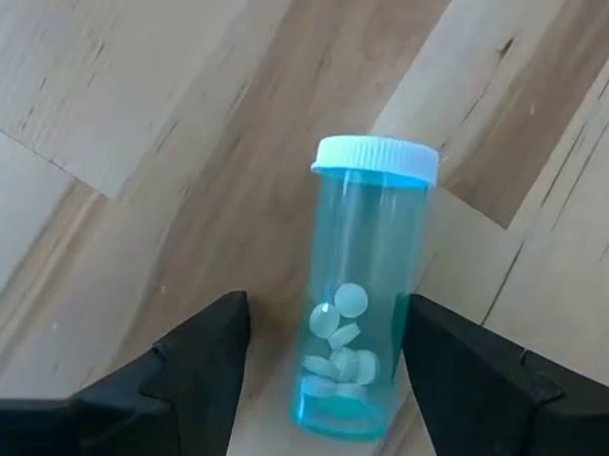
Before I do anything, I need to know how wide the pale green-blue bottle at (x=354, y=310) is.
2.4 cm.
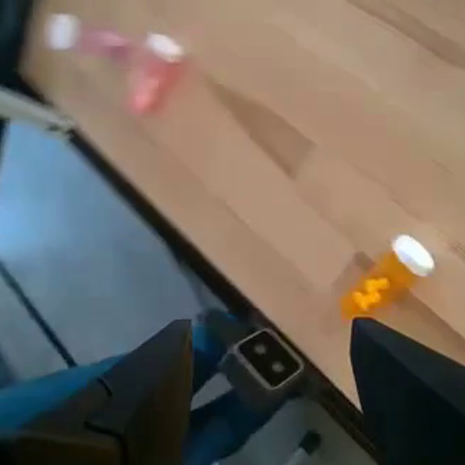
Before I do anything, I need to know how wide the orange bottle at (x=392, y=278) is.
2.7 cm.
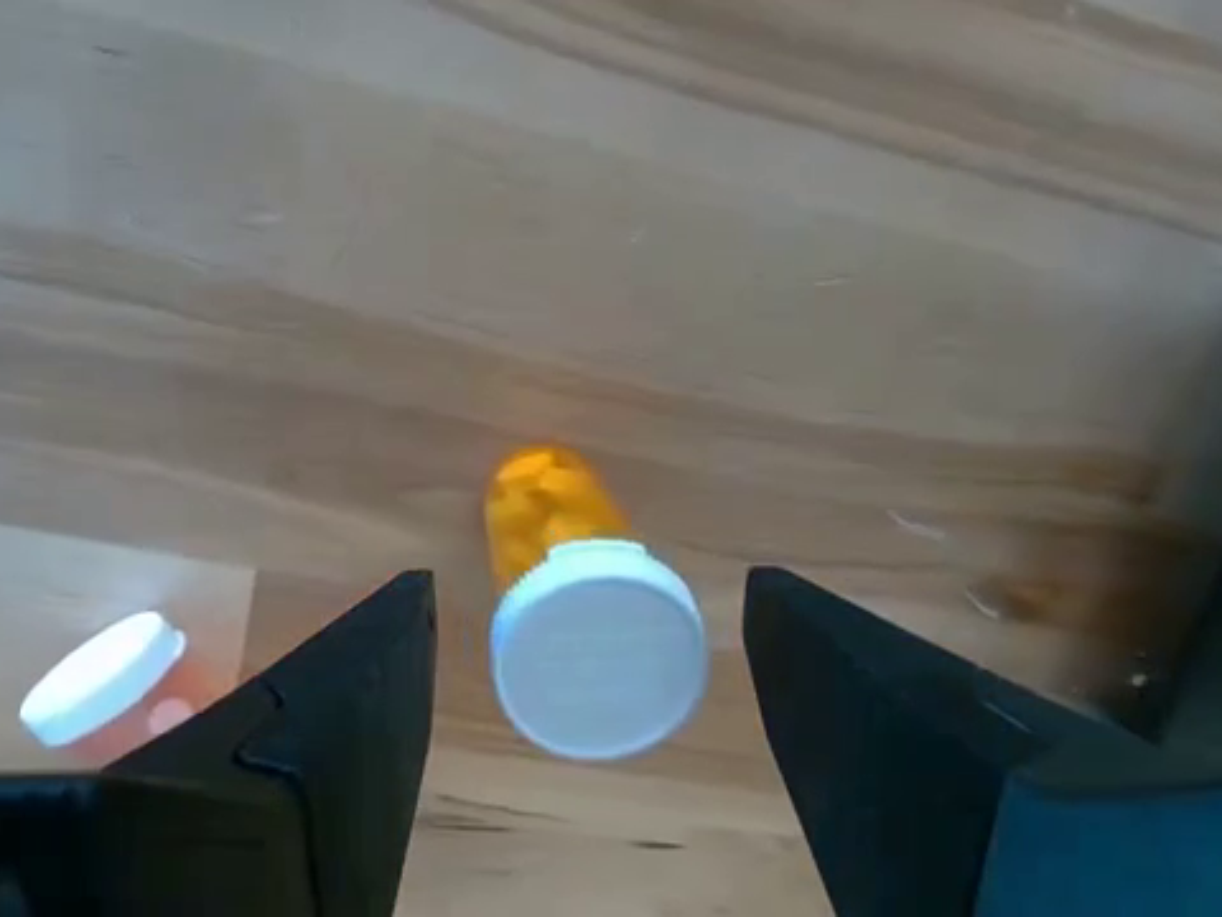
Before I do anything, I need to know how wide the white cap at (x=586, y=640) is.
2.5 cm.
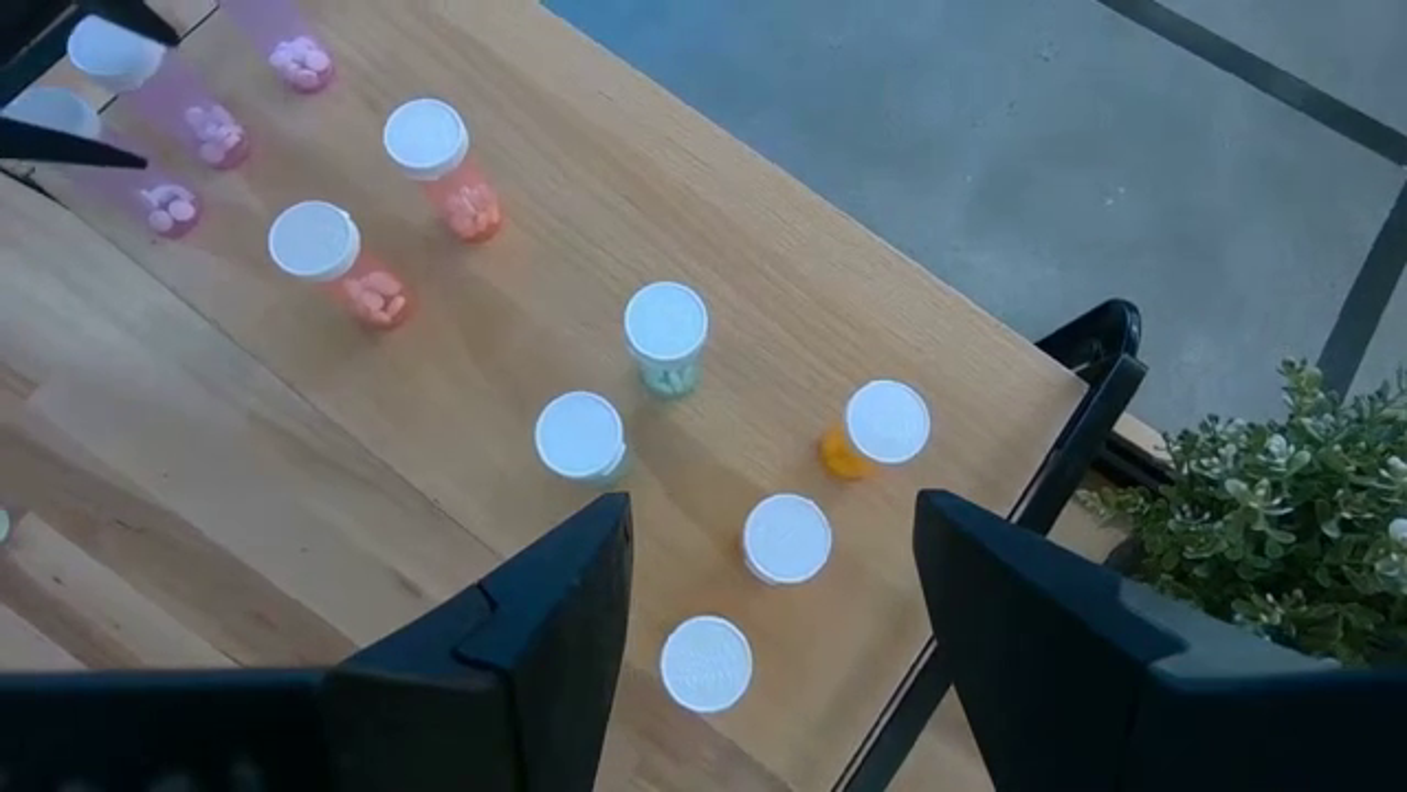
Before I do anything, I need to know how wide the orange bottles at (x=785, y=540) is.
2.7 cm.
